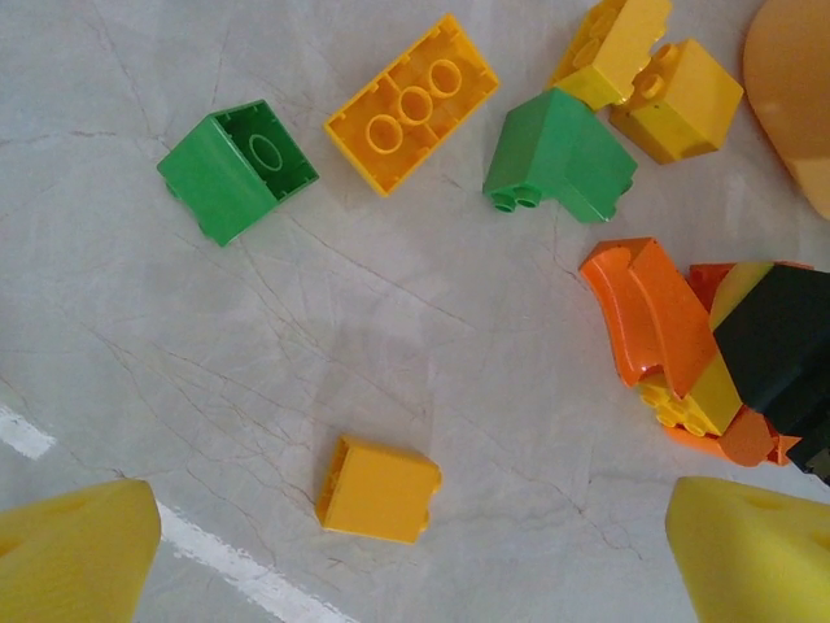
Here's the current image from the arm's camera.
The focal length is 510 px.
Input: Suppose a hand passes sideways just in front of the lens, blocking the yellow brick seen at x=678, y=113 later than the green brick seen at x=237, y=165. From which side, right or left, did it enter?
Output: Left.
Input: If the yellow brick seen at x=678, y=113 were dragged vertically to the bottom of the photo, would the bottom-right quarter contain it?
Output: Yes.
Input: Taking horizontal pixel position as a number rising toward the right, does the green brick seen at x=237, y=165 score higher than the yellow lego seen at x=396, y=122?
Output: No.
